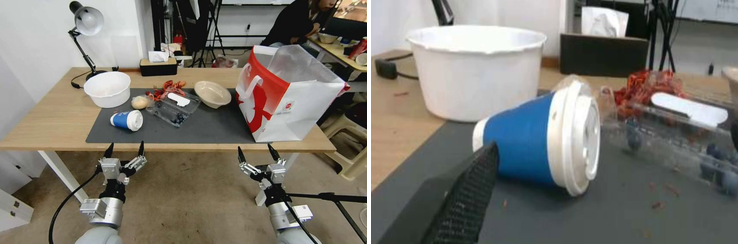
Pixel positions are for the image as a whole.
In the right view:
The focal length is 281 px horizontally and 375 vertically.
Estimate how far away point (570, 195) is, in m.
0.29
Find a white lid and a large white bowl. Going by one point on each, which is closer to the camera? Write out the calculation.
White lid: pixel (577, 142), depth ≈ 25.2 cm
Large white bowl: pixel (477, 67), depth ≈ 39.4 cm
Depths: 25.2 < 39.4
Closer to the camera: white lid
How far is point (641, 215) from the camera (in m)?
0.28
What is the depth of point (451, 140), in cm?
38.4
